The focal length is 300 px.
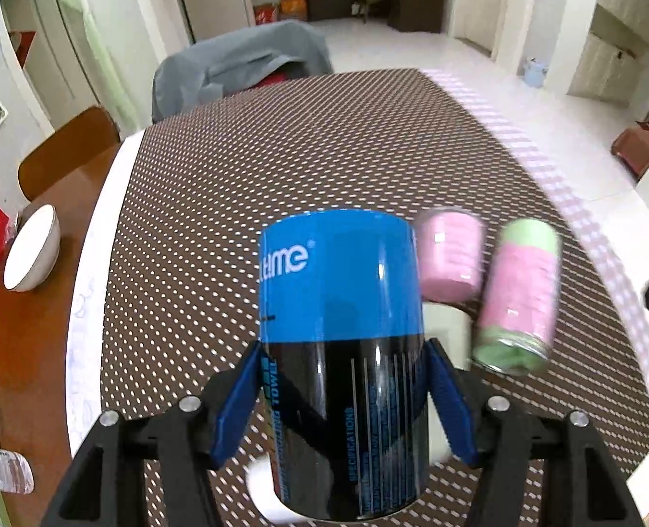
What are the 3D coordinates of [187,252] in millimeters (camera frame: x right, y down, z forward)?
(-157, -13, 314)

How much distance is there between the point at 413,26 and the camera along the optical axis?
8.795 ft

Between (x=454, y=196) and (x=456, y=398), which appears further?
(x=454, y=196)

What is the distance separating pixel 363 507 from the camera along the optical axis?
7.2 centimetres

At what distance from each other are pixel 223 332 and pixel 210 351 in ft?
0.072

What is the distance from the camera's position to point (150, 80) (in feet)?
5.080

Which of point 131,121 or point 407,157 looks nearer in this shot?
point 407,157

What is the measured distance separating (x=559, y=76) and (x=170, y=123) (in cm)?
348.1

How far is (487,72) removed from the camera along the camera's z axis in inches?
82.41

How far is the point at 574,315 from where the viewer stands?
0.229m

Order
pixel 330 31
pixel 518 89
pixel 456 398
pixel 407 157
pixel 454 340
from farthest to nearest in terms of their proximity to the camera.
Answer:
1. pixel 330 31
2. pixel 518 89
3. pixel 407 157
4. pixel 454 340
5. pixel 456 398

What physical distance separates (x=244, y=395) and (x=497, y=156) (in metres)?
0.434

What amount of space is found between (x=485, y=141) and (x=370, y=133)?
178 mm

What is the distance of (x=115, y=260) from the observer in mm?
323

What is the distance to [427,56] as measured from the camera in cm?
226.0

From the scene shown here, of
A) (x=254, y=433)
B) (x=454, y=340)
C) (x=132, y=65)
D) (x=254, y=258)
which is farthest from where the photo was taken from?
(x=132, y=65)

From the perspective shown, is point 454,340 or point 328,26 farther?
point 328,26

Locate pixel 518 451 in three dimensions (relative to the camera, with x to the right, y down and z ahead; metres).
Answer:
(0.046, 0.046, 0.049)

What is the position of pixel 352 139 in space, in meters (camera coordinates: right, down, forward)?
(0.037, -0.175, 0.389)

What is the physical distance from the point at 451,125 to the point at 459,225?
26.9 cm

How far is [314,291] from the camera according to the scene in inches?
3.46

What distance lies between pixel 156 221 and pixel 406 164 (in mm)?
336

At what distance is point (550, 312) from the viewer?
0.176 metres
